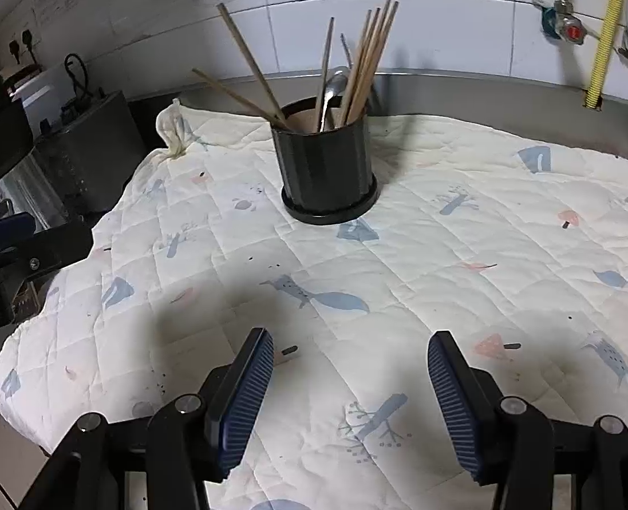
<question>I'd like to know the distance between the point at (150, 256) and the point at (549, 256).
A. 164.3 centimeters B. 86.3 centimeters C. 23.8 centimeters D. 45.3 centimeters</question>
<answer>D.</answer>
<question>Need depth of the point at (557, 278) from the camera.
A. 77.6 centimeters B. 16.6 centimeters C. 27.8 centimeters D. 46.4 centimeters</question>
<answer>C.</answer>
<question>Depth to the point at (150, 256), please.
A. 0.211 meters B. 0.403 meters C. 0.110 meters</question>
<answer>B.</answer>
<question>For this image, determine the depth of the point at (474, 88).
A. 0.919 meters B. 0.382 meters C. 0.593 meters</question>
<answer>B.</answer>
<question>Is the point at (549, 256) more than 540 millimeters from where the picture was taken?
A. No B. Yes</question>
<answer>A.</answer>
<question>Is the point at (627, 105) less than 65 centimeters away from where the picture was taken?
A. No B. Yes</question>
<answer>B.</answer>
